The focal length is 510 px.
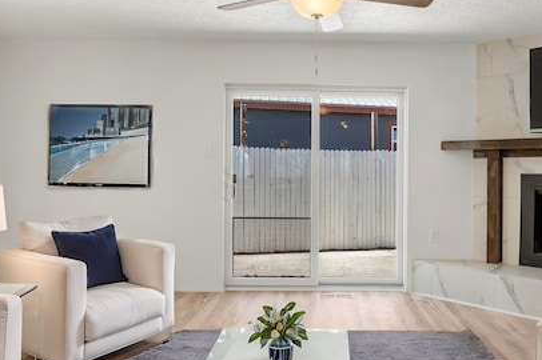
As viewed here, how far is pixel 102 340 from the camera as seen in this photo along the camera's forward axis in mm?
3095

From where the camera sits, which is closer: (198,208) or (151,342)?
(151,342)

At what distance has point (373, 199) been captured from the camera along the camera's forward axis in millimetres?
5078

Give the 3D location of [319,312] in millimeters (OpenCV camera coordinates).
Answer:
(406, 1088, 4216)

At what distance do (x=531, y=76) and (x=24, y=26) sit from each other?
14.6 feet

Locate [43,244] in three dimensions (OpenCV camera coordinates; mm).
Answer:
(-1391, 397, 3377)

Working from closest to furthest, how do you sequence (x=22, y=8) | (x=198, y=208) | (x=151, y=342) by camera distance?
(x=151, y=342) < (x=22, y=8) < (x=198, y=208)

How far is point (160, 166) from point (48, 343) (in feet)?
7.58

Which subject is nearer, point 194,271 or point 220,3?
point 220,3

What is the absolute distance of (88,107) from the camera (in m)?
5.09

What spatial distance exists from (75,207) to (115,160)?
0.59 m

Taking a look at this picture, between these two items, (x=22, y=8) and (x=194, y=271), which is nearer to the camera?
(x=22, y=8)

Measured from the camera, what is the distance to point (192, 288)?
5.02 meters

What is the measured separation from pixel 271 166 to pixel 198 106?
90cm

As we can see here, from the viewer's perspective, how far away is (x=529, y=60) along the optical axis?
169 inches

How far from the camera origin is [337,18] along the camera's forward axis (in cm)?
305

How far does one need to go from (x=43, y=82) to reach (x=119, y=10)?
147 centimetres

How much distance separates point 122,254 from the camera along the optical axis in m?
3.62

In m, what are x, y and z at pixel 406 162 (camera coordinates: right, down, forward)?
(1.30, -0.17, 4.82)

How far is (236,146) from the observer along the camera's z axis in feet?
16.8

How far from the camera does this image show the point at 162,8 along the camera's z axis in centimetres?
403

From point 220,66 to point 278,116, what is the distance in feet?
2.38

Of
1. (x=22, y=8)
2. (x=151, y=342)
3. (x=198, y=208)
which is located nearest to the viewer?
(x=151, y=342)
